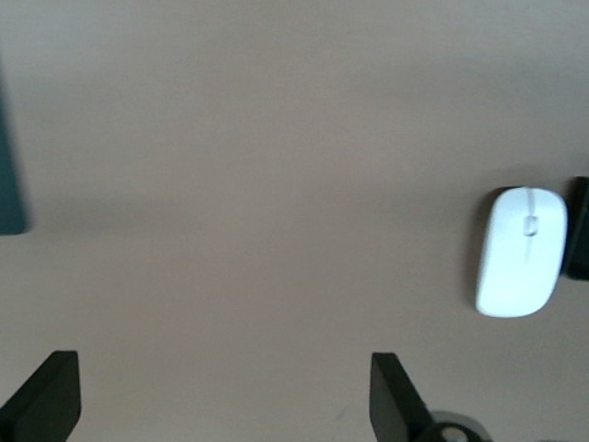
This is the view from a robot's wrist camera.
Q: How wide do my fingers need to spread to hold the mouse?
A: 61 millimetres
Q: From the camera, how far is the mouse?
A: 384 millimetres
